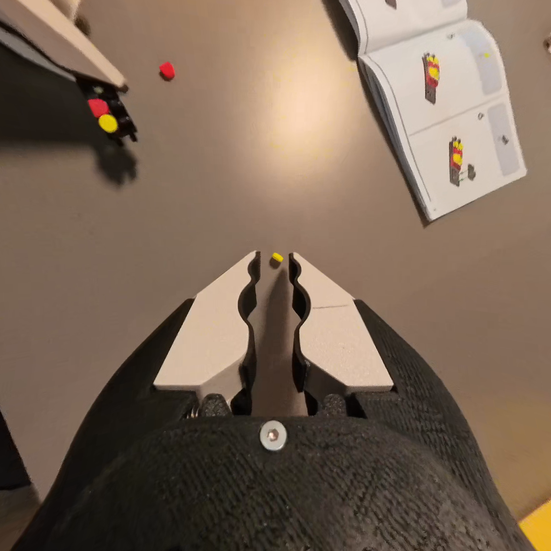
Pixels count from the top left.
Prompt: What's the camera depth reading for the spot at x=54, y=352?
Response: 0.142 m

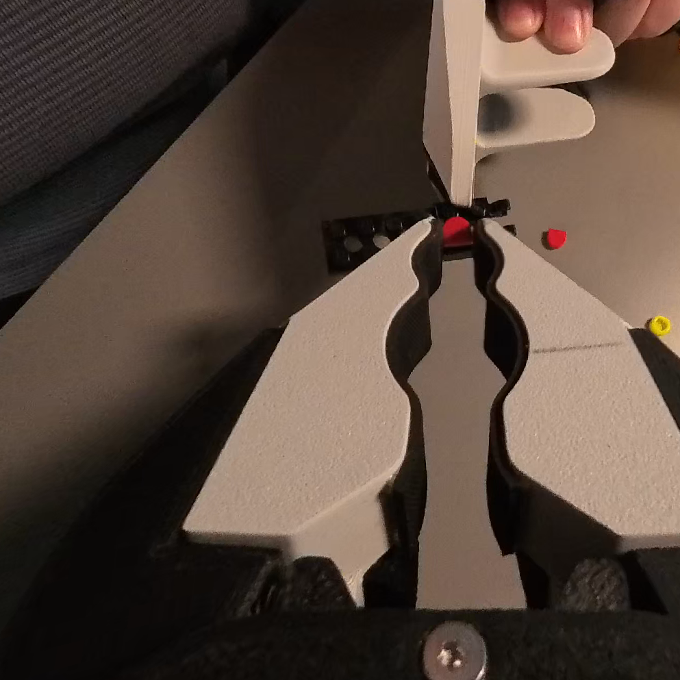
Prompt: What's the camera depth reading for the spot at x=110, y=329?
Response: 0.230 m

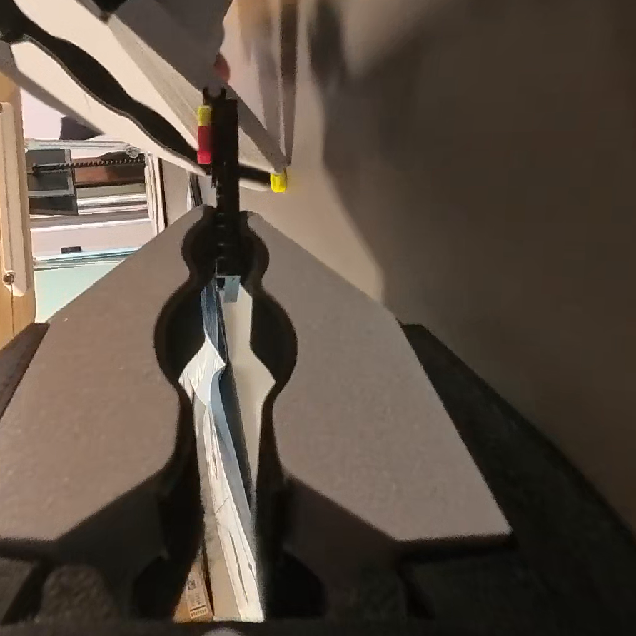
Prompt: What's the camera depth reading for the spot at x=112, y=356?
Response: 0.086 m

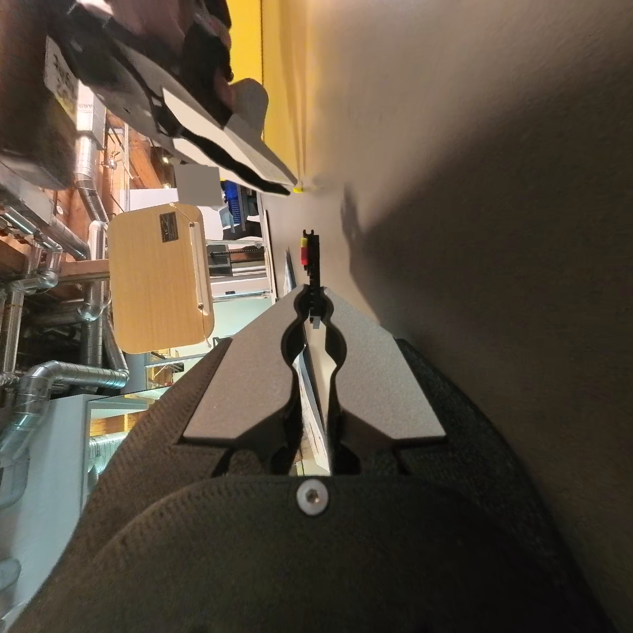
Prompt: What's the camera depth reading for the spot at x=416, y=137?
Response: 0.083 m

